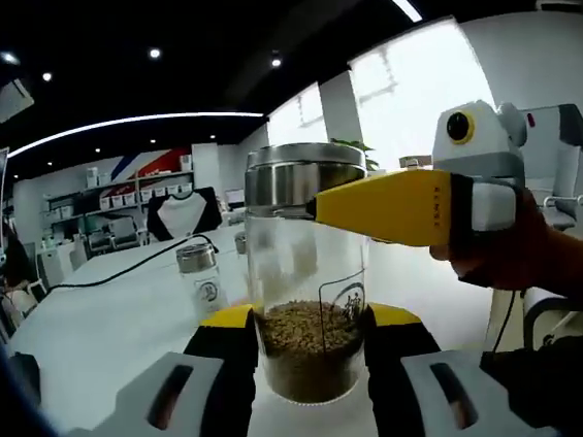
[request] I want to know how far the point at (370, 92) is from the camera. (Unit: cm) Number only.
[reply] 230.1
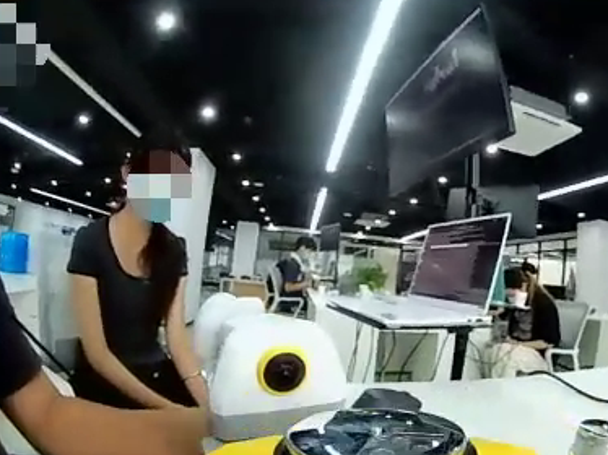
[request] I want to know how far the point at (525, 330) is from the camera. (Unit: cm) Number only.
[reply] 184.5
